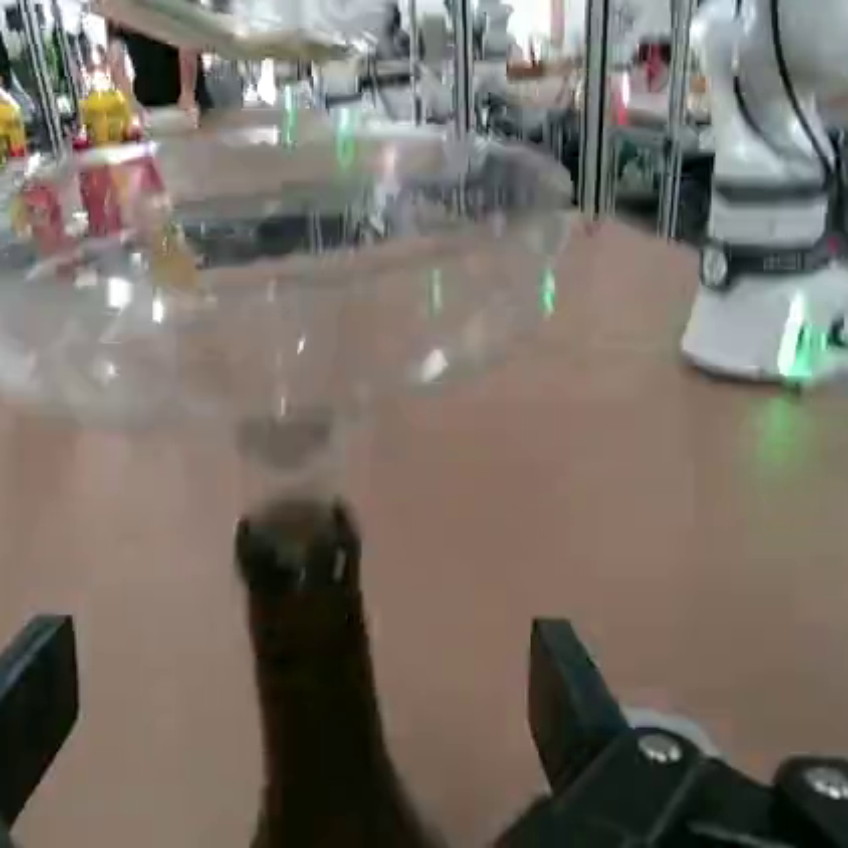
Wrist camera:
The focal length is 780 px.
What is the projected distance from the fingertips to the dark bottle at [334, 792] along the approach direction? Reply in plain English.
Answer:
Measured along the approach axis, the fingertips are short of the dark bottle at [334, 792] by 4.0 cm.
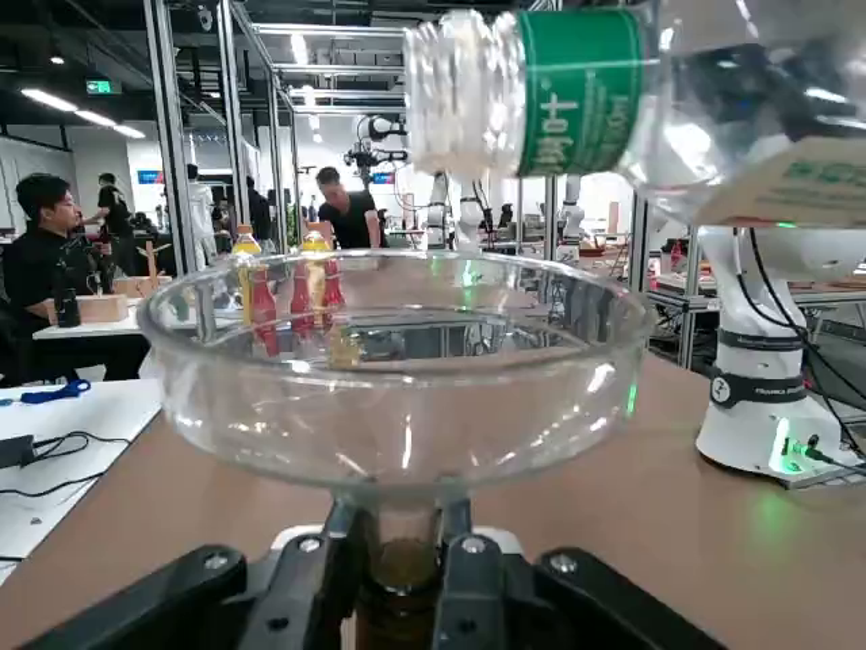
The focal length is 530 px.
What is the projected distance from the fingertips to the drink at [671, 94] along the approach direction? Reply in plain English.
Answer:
Measured along the approach axis, the fingertips are short of the drink at [671, 94] by 5.1 cm.
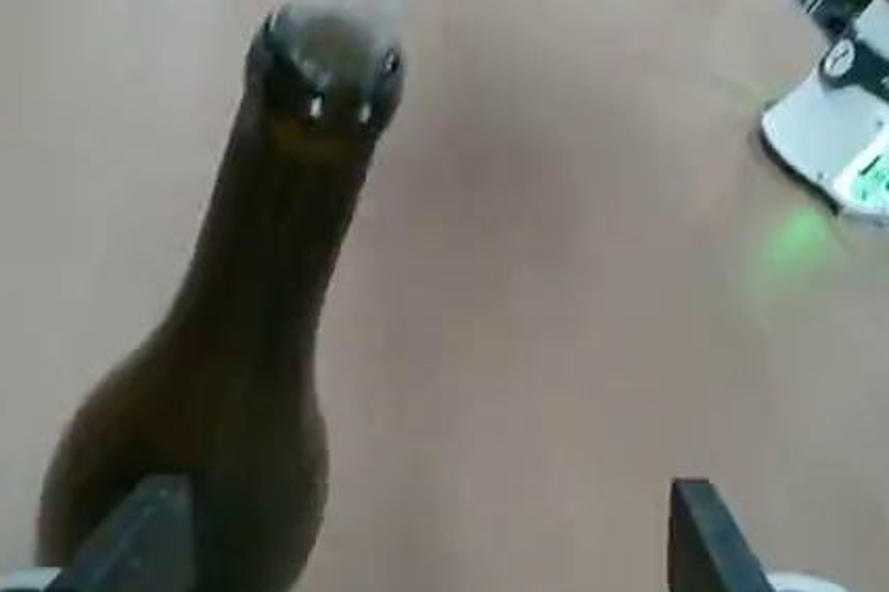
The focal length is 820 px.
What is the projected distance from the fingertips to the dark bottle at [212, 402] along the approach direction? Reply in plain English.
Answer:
Measured along the approach axis, the fingertips are short of the dark bottle at [212, 402] by 4.6 cm.
